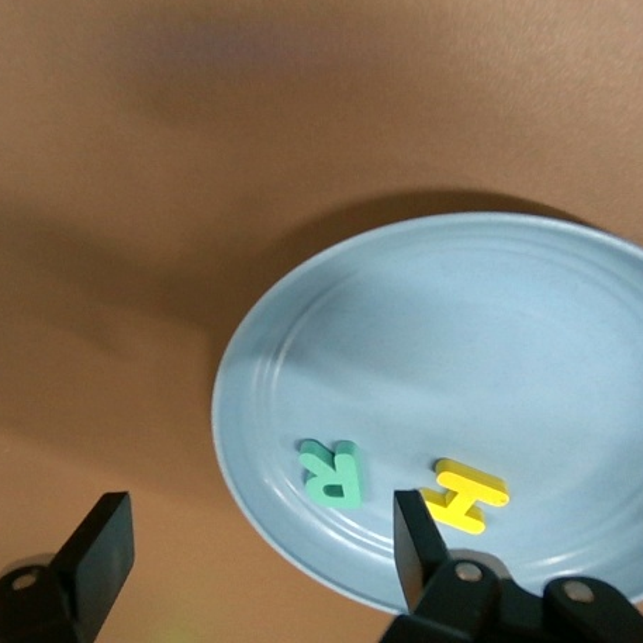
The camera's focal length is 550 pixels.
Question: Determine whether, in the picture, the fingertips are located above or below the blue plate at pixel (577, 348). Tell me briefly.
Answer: In the picture, the fingertips are below the blue plate at pixel (577, 348).

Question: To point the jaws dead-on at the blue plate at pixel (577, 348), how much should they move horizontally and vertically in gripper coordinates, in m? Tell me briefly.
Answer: Shift 0.111 m right and 0.041 m up.

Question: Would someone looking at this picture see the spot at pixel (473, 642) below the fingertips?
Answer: Yes.

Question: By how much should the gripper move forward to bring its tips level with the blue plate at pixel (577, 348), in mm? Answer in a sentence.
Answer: The fingertips would draw level with the blue plate at pixel (577, 348) after a forward move of 34 mm.

